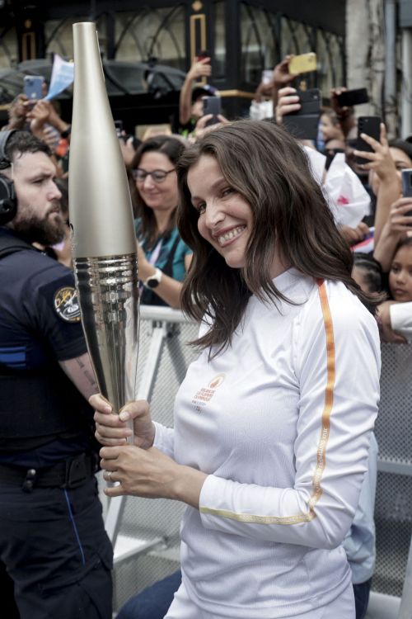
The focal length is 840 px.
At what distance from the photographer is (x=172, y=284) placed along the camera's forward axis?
3.56m

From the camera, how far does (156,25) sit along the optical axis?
12.1 meters

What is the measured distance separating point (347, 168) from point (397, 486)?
1542mm

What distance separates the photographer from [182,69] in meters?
11.7

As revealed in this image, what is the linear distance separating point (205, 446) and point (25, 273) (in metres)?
0.91

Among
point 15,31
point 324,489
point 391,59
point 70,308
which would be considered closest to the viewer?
point 324,489

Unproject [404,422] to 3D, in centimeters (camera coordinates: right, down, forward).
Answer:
(64, 37, 272)

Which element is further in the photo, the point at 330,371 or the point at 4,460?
the point at 4,460

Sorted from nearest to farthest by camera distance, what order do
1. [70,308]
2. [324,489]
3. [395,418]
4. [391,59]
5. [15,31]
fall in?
[324,489] → [70,308] → [395,418] → [391,59] → [15,31]

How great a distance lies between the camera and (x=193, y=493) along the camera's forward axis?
161 centimetres

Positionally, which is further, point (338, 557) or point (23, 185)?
point (23, 185)

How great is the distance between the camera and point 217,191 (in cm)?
168

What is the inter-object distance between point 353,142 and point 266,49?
770 centimetres

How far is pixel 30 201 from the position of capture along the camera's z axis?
2543 millimetres

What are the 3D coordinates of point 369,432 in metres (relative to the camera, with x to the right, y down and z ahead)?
(0.30, 0.22, 1.53)

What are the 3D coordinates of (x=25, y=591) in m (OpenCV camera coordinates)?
(-0.51, 0.79, 2.36)

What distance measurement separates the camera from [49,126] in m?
5.41

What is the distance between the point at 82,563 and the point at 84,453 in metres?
0.31

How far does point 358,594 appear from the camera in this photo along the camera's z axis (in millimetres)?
2408

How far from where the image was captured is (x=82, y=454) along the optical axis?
2.44 metres

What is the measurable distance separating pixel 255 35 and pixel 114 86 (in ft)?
9.66

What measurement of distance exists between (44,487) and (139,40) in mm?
10825

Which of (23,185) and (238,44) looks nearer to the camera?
(23,185)
